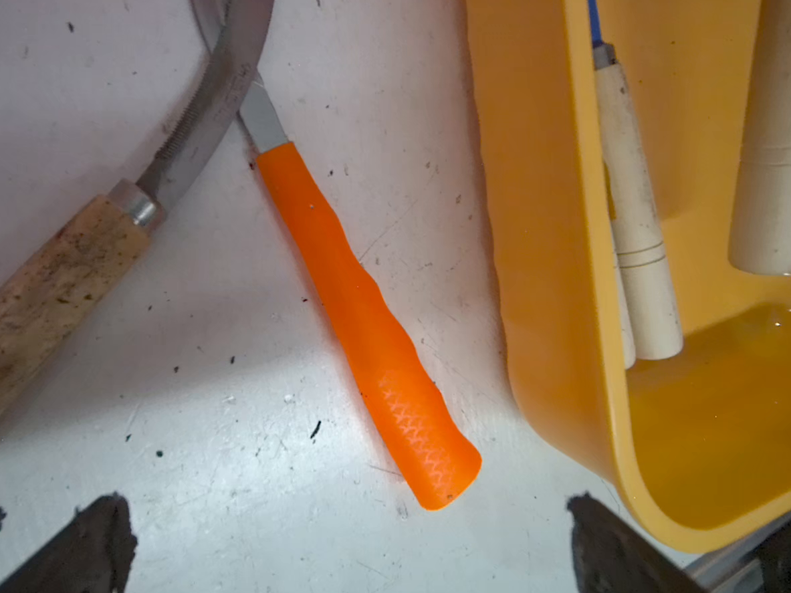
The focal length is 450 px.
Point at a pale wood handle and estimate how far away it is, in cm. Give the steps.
Location: (638, 234)
Opposite edges: (602, 67), (662, 358)
Size in pixels = √((662 - 602)² + (358 - 67)²) = 297 px
True size ≈ 12.4 cm
Depth = focal length × true size / size in pixels = 450 × 12.4 / 297 = 18.8 cm
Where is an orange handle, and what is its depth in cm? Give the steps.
Location: (438, 457)
Opposite edges: (258, 159), (459, 494)
Size in pixels = √((459 - 258)² + (494 - 159)²) = 391 px
True size ≈ 14.1 cm
Depth = focal length × true size / size in pixels = 450 × 14.1 / 391 = 16.2 cm
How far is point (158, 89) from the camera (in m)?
0.153
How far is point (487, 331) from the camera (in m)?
0.204
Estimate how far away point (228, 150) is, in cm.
16.2
